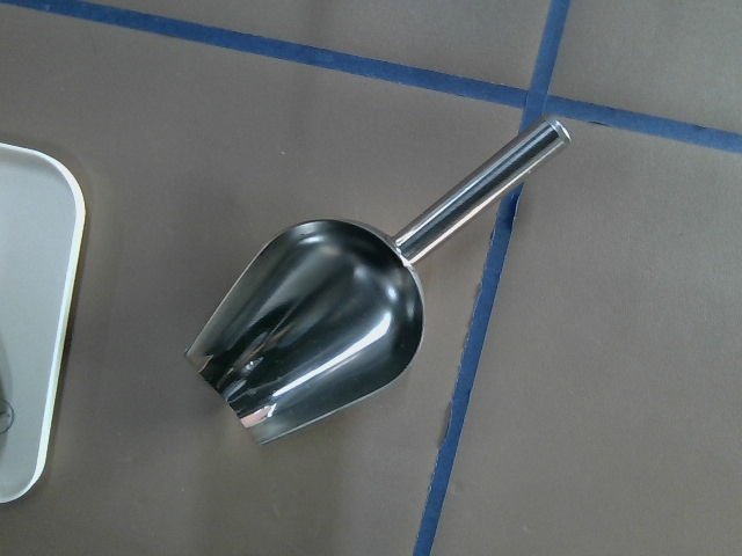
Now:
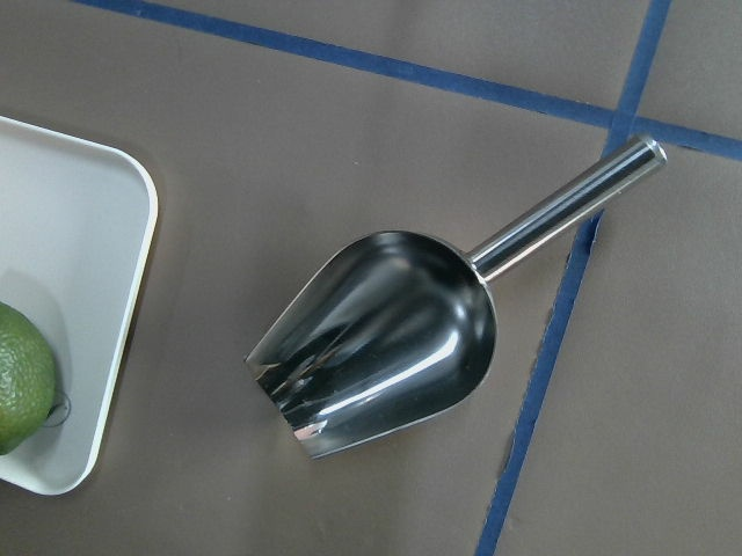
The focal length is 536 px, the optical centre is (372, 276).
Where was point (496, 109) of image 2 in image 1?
[416, 93]
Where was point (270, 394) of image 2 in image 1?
[215, 384]
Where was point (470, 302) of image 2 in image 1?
[400, 284]
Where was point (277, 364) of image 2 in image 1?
[220, 354]
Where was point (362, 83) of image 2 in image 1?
[283, 72]
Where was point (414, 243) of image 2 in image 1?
[341, 230]
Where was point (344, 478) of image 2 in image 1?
[294, 460]
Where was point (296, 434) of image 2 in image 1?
[243, 422]
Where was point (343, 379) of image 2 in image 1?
[284, 365]
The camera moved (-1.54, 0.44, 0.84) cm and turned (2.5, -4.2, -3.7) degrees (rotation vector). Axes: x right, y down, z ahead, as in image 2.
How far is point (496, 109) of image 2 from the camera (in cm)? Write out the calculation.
Match in image 1: (416, 93)
Lens distortion: small
Corrected for the turn = (416, 93) rotated by (-2.5, 4.2, 3.7) degrees = (466, 122)
Shift in x = 466 - 496 = -30 px
Pixels from centre = 466 - 372 = 94 px
Depth = (focal length * move right - pixels from centre * move ahead) / shift = (536 * (-1.54) - 94 * 0.84) / (-30) = (-825.44 - 78.96) / (-30) = -904.4 / (-30) = 30.1 cm
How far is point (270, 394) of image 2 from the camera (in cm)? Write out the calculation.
Match in image 1: (215, 384)
Lens distortion: small
Corrected for the turn = (215, 384) rotated by (-2.5, 4.2, 3.7) degrees = (248, 397)
Shift in x = 248 - 270 = -22 px
Pixels from centre = 248 - 372 = -124 px
Depth = (focal length * move right - pixels from centre * move ahead) / shift = (536 * (-1.54) - (-124) * 0.84) / (-22) = (-825.44 - (-104.16)) / (-22) = -721.28 / (-22) = 32.8 cm
